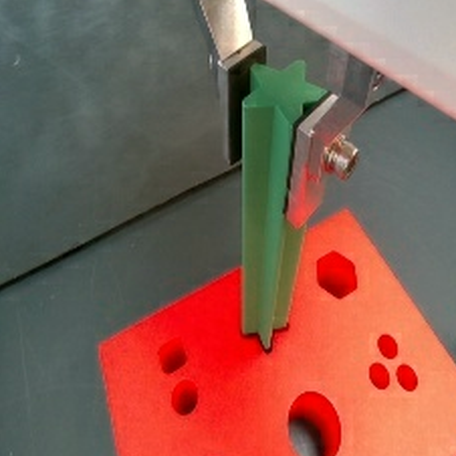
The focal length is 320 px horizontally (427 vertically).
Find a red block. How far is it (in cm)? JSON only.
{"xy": [192, 400], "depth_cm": 23.1}
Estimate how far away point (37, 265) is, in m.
0.31
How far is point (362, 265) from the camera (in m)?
0.27
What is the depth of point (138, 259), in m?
0.32
